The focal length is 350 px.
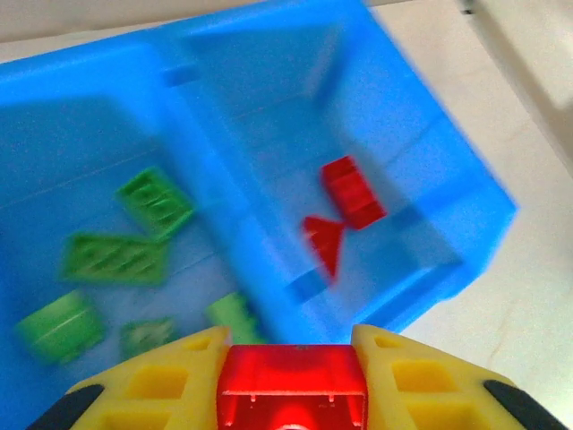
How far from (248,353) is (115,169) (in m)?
0.235

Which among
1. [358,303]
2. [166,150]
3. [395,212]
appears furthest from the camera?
[395,212]

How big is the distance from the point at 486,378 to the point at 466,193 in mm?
213

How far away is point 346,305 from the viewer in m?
0.288

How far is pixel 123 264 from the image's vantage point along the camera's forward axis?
247mm

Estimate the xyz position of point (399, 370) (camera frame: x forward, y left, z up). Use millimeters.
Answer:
(70, -23, -31)

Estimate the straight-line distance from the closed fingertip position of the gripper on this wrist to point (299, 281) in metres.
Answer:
0.085

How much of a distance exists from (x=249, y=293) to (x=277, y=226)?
0.078m

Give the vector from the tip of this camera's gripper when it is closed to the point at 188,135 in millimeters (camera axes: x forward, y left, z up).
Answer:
(118, 61, 82)

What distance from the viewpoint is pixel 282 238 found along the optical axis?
0.184 m

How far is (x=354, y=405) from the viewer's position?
0.068 m

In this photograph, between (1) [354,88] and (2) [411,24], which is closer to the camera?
(1) [354,88]

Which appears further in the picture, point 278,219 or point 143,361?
point 278,219

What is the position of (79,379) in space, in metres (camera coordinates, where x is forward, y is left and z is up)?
(0.226, 0.135, -0.107)

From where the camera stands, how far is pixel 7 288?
0.232 meters

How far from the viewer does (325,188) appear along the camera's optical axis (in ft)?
1.042

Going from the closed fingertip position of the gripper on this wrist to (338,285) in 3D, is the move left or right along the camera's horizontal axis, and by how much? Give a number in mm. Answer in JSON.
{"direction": "right", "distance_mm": 42}

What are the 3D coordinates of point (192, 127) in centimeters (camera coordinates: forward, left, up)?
(20.1, 5.4, 5.0)

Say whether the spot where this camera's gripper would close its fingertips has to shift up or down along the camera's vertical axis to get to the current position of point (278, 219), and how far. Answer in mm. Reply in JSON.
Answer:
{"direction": "up", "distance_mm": 32}

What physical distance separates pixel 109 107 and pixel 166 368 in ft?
0.686

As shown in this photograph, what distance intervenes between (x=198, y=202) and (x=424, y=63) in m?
0.326

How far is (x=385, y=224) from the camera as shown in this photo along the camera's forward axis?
32.3 cm

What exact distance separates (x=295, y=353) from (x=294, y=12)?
0.787 feet

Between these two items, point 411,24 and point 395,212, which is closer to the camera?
point 395,212

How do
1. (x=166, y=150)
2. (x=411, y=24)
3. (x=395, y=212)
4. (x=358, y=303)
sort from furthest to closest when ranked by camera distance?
(x=411, y=24)
(x=395, y=212)
(x=358, y=303)
(x=166, y=150)

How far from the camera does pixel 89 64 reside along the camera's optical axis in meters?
0.199

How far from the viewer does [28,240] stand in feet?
0.800
